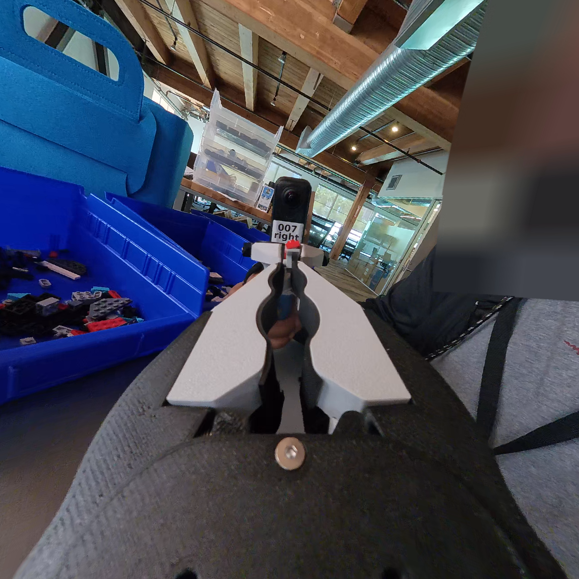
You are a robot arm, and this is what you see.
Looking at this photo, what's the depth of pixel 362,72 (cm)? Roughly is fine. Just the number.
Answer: 309
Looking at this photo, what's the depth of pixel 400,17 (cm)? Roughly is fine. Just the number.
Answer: 279
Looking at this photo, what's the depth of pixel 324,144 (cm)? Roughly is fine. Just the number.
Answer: 496
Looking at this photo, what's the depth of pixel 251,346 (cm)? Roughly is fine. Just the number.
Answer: 8
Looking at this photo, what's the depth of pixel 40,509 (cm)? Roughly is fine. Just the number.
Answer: 13
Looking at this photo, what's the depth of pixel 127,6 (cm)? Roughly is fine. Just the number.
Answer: 430
